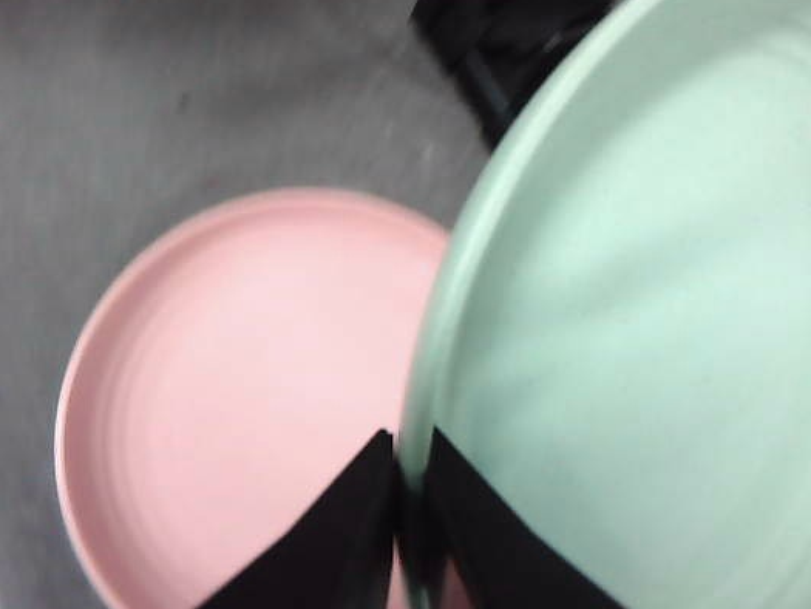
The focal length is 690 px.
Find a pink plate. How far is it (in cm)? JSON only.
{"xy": [240, 364], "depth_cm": 32.0}
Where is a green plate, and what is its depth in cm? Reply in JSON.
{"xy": [651, 356], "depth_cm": 16.3}
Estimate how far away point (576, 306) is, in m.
0.143
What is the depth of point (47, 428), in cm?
29.2
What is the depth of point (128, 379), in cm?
30.6
